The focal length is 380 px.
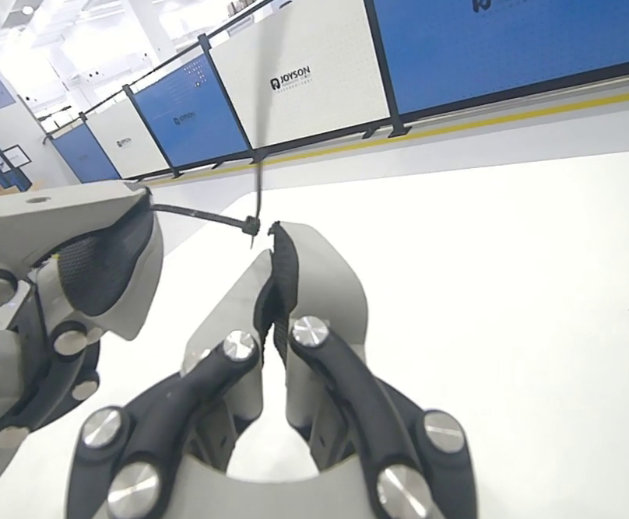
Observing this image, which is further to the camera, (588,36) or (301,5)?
(301,5)

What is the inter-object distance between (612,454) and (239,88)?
301.7 centimetres

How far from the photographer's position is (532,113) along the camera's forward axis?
187.2cm

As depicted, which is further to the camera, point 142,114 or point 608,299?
point 142,114

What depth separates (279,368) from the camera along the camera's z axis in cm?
29.0

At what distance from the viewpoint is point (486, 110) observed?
6.918ft

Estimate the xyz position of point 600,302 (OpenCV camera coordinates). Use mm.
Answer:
(184, 27, 247)

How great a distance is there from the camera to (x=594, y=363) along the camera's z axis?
0.218 meters

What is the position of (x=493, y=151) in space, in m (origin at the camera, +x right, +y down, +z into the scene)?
(0.832, -0.511, 1.730)

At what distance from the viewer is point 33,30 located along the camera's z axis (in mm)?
5097

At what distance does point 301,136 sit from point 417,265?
8.649 feet

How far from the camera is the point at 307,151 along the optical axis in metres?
2.670

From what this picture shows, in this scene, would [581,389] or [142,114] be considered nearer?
[581,389]

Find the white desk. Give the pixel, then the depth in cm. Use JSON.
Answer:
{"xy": [554, 289], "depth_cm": 26.7}

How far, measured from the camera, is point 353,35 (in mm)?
2147

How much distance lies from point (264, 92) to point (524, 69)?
65.37 inches

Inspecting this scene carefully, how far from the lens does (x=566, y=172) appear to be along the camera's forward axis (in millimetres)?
367

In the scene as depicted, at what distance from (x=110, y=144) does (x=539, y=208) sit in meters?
4.578
